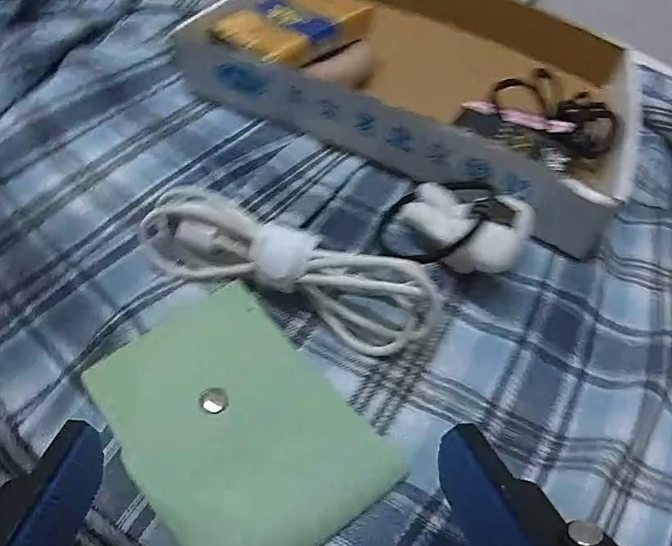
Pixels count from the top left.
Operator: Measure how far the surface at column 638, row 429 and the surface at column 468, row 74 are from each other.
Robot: Roughly 23.6 cm.
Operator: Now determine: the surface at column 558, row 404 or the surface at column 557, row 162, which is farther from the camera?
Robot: It's the surface at column 557, row 162.
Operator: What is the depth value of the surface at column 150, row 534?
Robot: 13.5 cm, roughly.
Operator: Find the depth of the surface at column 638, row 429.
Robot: Maybe 16.1 cm.
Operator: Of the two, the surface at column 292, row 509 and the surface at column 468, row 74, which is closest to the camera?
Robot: The nearer one is the surface at column 292, row 509.
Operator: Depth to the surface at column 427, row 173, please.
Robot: It's 23.1 cm away.
